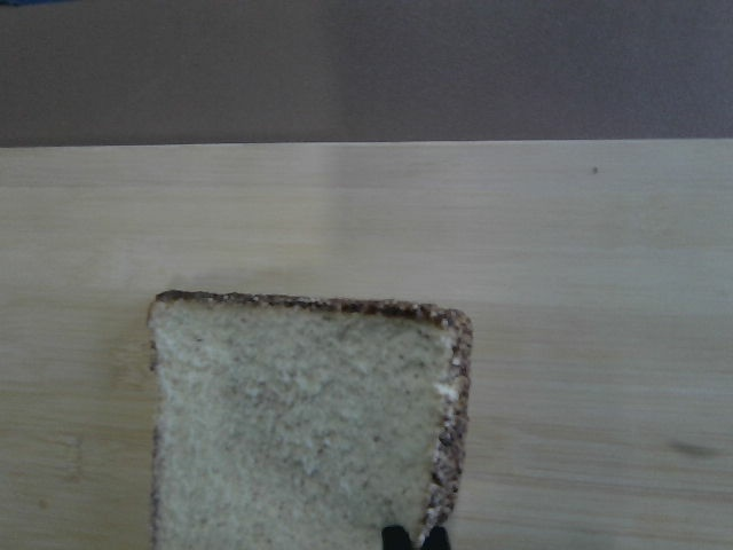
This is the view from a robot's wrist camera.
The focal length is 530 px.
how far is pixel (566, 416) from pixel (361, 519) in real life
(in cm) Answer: approximately 7.8 cm
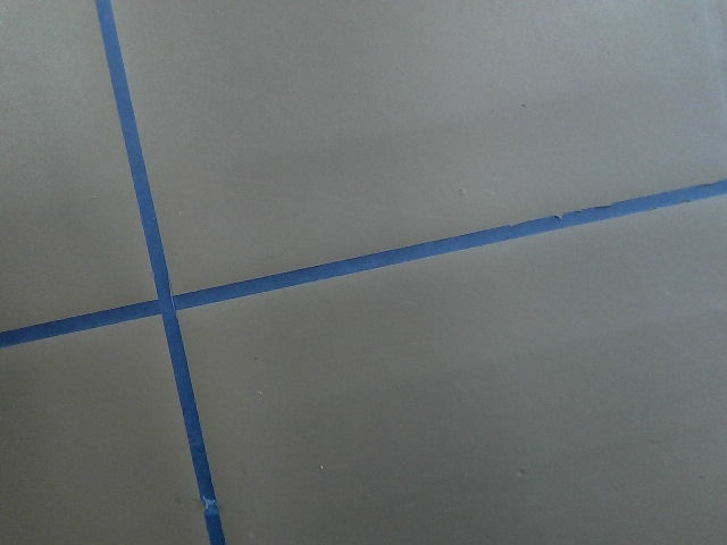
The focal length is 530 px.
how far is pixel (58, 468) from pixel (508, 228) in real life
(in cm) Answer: approximately 33.8 cm
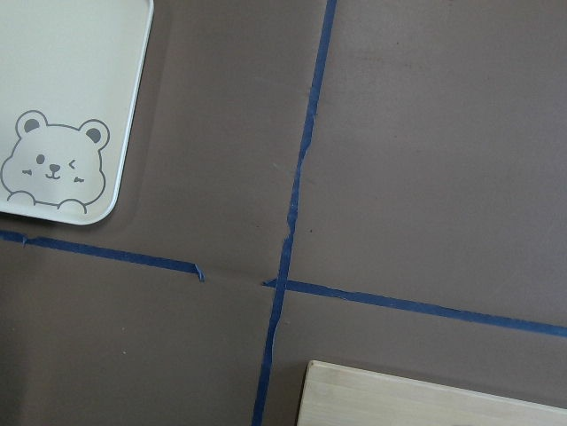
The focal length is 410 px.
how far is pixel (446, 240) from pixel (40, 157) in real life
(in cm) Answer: approximately 43.1 cm
